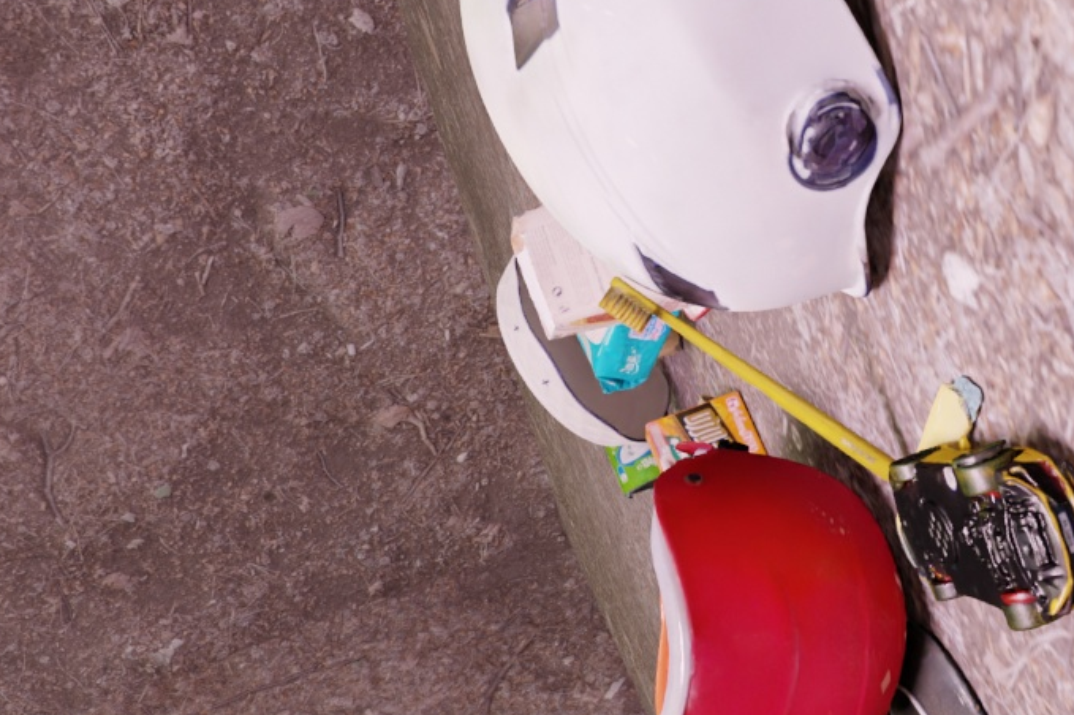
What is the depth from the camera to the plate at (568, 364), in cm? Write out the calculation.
Opposite edges: (495, 290), (666, 413)
Actual size across the line of sight ≈ 18.6 cm
Size in pixels = √((666 − 495)² + (413 − 290)²) = 211 px
Focal length ≈ 1450 px
Distance = focal length × actual size ÷ size in pixels = 1450 × 18.6 ÷ 211 = 127.8 cm
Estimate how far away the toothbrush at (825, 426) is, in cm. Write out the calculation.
Opposite edges: (605, 292), (890, 469)
Actual size across the line of sight ≈ 16.1 cm
Size in pixels = √((890 − 605)² + (469 − 292)²) = 335 px
Distance = focal length × actual size ÷ size in pixels = 1450 × 16.1 ÷ 335 = 69.7 cm
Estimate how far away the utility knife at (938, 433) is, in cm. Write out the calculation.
Opposite edges: (974, 381), (907, 560)
Actual size across the line of sight ≈ 9.0 cm
Size in pixels = √((974 − 907)² + (560 − 381)²) = 191 px
Distance = focal length × actual size ÷ size in pixels = 1450 × 9.0 ÷ 191 = 68.3 cm
